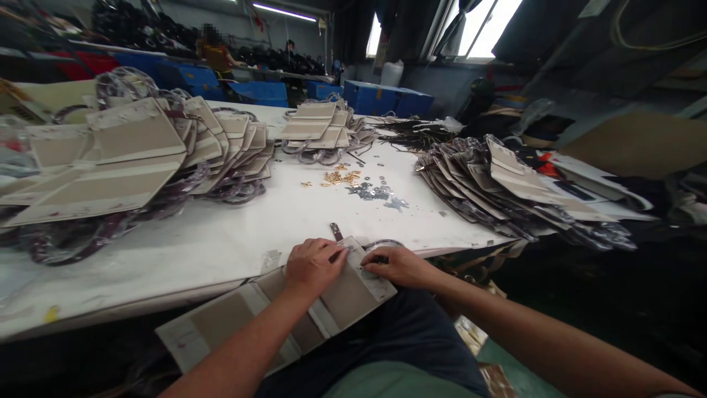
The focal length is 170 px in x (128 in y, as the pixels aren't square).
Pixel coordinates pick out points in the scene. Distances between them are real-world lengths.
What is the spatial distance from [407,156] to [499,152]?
39.0cm

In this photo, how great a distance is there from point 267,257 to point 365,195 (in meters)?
0.36

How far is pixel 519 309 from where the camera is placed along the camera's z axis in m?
0.23

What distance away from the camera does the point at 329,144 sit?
669mm

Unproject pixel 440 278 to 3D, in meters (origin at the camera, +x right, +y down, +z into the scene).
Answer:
(0.120, 0.157, 0.262)

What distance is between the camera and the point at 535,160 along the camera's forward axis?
0.98 meters

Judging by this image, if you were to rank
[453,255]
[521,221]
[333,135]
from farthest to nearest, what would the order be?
[453,255]
[333,135]
[521,221]

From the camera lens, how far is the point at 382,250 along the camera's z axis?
32.3cm

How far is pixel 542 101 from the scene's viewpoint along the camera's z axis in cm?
119.0

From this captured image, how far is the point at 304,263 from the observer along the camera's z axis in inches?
11.94

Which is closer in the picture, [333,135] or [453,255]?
[333,135]

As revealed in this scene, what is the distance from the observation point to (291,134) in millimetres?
688

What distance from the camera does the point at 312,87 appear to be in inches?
141.95

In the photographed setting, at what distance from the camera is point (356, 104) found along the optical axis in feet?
6.77

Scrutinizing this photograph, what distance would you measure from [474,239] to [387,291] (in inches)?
12.25

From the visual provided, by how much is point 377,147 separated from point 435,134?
1.945 feet

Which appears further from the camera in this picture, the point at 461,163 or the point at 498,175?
the point at 461,163

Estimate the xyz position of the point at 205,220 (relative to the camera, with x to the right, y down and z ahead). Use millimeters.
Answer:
(-370, 64, 416)

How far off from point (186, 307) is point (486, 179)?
35.75 inches

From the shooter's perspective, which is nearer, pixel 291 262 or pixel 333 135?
pixel 291 262

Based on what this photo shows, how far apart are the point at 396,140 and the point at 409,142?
89 mm

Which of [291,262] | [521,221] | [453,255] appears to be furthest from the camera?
[453,255]

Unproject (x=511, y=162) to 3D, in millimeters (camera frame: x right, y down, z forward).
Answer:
(612, -200, 707)
